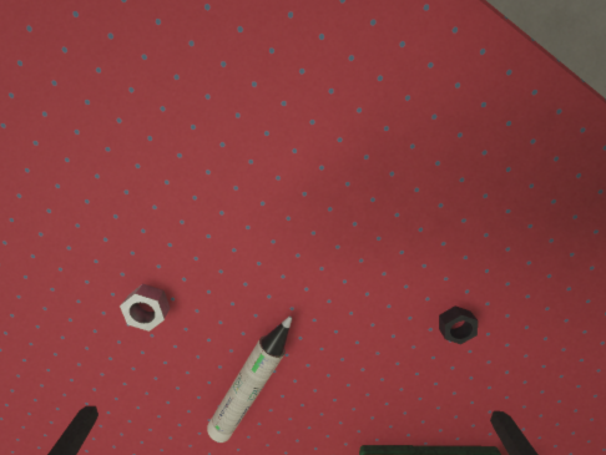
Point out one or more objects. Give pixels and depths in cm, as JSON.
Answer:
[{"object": "marker", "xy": [250, 383], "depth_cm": 18.5}, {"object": "nut", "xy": [463, 329], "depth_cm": 19.0}]

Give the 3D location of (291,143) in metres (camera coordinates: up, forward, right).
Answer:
(0.035, 0.156, -0.006)

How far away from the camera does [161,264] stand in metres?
0.175

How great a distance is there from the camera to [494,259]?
7.05 inches

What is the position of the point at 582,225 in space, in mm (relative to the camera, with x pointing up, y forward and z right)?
(1, 174, 128)

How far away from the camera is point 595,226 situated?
0.571ft

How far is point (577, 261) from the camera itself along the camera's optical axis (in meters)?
0.181

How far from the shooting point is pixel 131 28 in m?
0.138

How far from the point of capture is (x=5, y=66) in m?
0.141

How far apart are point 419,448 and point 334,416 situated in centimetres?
5.8

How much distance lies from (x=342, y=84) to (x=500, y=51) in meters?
0.061

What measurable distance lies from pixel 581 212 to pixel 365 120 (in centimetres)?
10.8

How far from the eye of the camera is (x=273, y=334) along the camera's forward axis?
0.591 feet

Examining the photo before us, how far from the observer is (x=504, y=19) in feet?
0.467

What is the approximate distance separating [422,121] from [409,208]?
0.038 metres
